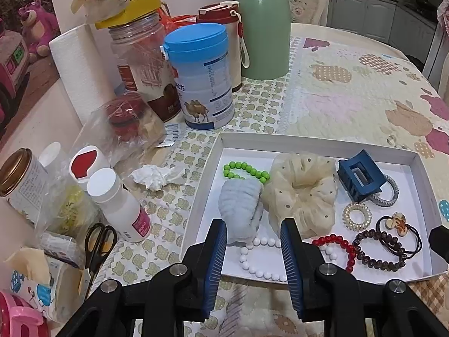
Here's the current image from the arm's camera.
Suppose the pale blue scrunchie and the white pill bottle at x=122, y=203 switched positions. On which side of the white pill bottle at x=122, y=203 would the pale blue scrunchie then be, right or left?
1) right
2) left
2

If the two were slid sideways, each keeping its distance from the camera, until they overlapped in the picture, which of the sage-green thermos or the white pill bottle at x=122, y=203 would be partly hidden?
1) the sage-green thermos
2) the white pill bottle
1

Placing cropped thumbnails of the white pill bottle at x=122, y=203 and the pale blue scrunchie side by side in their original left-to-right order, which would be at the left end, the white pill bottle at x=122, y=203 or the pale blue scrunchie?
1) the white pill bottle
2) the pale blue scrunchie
1

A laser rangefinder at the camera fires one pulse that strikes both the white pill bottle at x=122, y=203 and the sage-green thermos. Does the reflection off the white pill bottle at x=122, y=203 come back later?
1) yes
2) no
2

